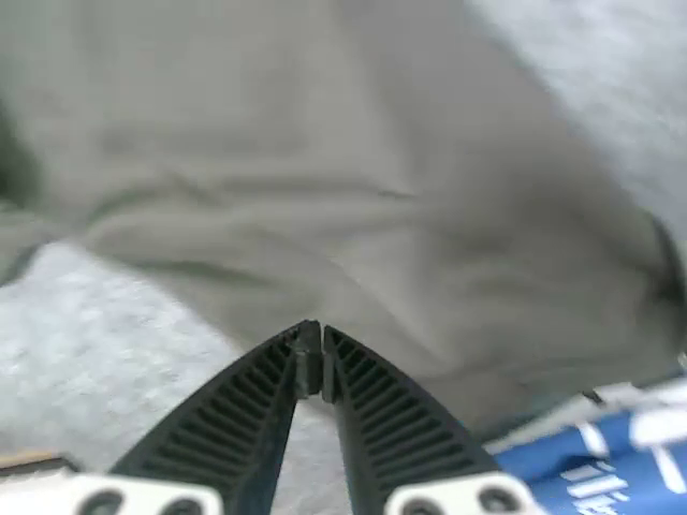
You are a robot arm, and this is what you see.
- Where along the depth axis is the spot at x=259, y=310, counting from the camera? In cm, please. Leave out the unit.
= 20.5
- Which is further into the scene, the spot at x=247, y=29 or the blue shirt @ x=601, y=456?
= blue shirt @ x=601, y=456
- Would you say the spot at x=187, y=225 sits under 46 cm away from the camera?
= yes
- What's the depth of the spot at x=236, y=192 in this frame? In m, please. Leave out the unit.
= 0.182
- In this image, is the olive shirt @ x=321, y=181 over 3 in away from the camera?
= yes
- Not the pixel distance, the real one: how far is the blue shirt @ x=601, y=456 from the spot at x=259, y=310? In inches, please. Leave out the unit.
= 5.9
